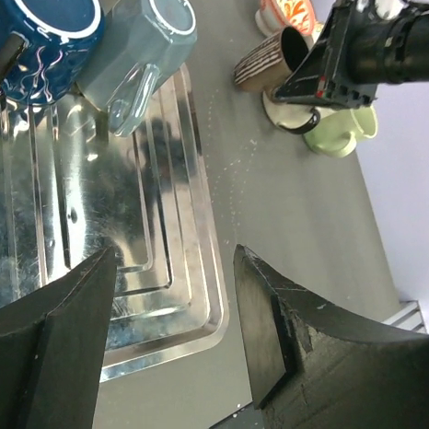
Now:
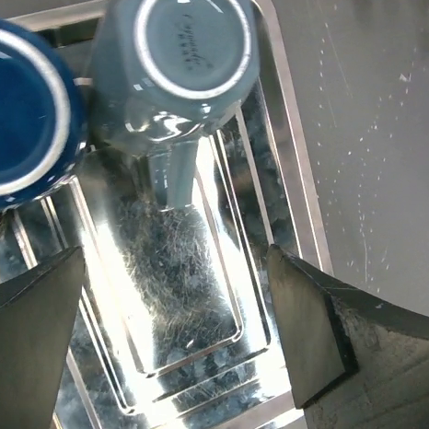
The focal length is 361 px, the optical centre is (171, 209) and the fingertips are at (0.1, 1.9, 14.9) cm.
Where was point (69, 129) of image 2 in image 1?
[98, 26]
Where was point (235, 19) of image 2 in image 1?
[189, 13]
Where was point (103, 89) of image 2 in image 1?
[117, 20]
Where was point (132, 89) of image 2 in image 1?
[141, 14]
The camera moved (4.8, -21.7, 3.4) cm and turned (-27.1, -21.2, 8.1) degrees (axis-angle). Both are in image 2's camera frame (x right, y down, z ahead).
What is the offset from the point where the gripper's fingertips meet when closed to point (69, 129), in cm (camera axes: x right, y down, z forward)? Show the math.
Match in image 1: (98, 26)
Lens distortion: small
With the camera's turn undone = (98, 26) rotated by (27.1, 21.2, -8.1) degrees = (180, -265)
Parallax in y = -265 - 129 = -394 px
Pixels from centre = -265 - 209 = -474 px
Depth = (focal length * move down - pixels from centre * move ahead) / parallax = (361 * (-21.7) - (-474) * 3.4) / (-394) = (-7833.7 - (-1611.6)) / (-394) = -6222.1 / (-394) = 15.8 cm
Right of the camera = (x - centre x) * depth / focal length = (69 - 171) * 15.8 / 361 = -4.5 cm
Down from the camera = (y - centre y) * depth / focal length = (129 - 209) * 15.8 / 361 = -3.5 cm
From the fingertips = (right, down, depth) - fingertips = (-4.5, -3.5, 15.8) - (0.1, 1.9, 14.9) = (-4.6, -5.4, 0.9) cm
If I closed now, would that point be between the fingertips? no
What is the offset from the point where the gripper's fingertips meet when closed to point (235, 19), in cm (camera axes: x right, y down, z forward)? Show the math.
Match in image 1: (189, 13)
Lens distortion: small
With the camera's turn undone = (189, 13) rotated by (27.1, 21.2, -8.1) degrees = (322, -383)
Parallax in y = -383 - 19 = -402 px
Pixels from centre = -383 - 209 = -592 px
Depth = (focal length * move down - pixels from centre * move ahead) / parallax = (361 * (-21.7) - (-592) * 3.4) / (-402) = (-7833.7 - (-2012.8)) / (-402) = -5820.9 / (-402) = 14.5 cm
Right of the camera = (x - centre x) * depth / focal length = (235 - 171) * 14.5 / 361 = 2.6 cm
Down from the camera = (y - centre y) * depth / focal length = (19 - 209) * 14.5 / 361 = -7.6 cm
From the fingertips = (right, down, depth) - fingertips = (2.6, -7.6, 14.5) - (0.1, 1.9, 14.9) = (2.5, -9.5, -0.4) cm
If I closed now, would that point be between the fingertips? no
